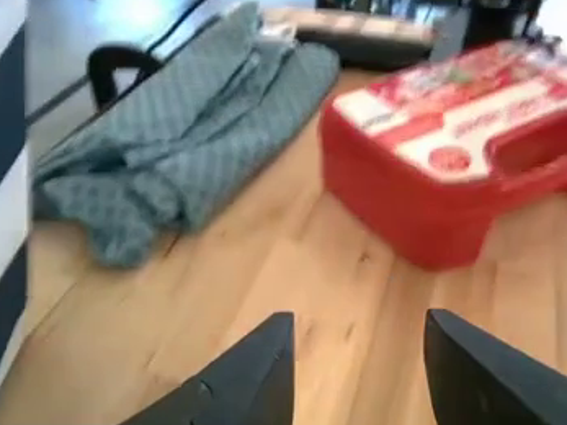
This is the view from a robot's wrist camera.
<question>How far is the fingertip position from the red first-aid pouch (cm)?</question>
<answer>About 34.4cm.</answer>
